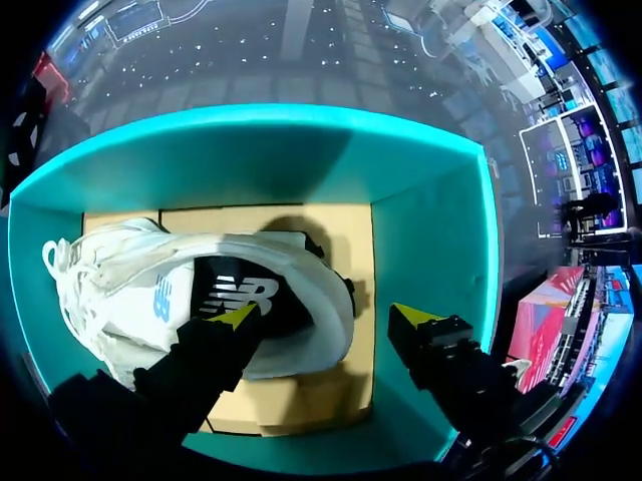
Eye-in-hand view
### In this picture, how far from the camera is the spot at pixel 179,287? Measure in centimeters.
It's about 9.1 cm away.

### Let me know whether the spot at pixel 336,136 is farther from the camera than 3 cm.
Yes.

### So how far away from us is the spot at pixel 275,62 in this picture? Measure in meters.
I'd say 0.205 m.

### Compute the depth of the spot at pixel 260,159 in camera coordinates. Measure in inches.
3.5 in from the camera.

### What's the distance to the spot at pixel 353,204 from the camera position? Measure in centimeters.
20.6 cm, roughly.

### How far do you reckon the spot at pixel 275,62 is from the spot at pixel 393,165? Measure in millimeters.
About 233 mm.

